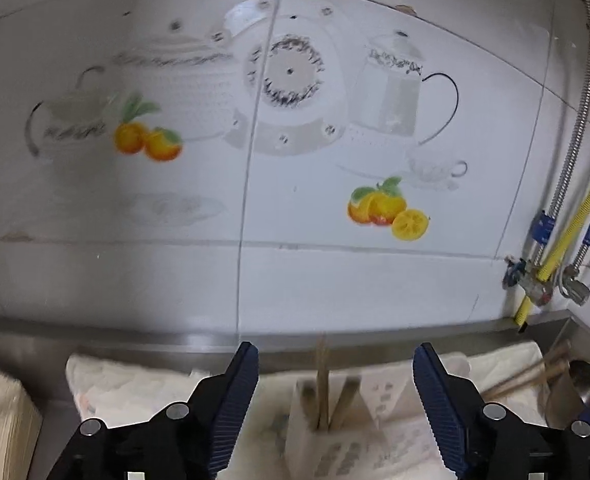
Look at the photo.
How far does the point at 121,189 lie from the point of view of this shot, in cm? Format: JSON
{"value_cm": 25.8}

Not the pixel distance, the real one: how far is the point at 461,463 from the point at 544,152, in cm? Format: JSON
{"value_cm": 42.4}

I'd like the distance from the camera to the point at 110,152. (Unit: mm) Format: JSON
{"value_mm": 242}

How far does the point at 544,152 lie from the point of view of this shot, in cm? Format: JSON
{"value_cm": 31.4}

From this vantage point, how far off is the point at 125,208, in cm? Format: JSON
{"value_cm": 26.6}

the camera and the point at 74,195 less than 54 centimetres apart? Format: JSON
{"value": true}

